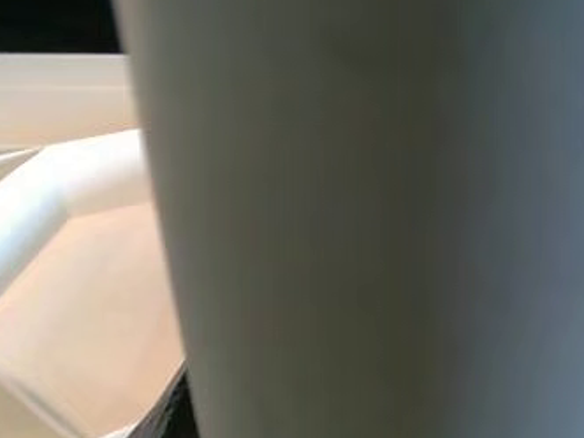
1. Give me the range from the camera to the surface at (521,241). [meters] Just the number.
0.048
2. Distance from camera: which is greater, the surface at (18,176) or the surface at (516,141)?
surface at (18,176)
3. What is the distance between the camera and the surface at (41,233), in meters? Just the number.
0.256
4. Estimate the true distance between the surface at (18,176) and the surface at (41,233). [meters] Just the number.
0.030
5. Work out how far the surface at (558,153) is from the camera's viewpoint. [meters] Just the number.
0.045
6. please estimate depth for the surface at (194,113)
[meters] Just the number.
0.055
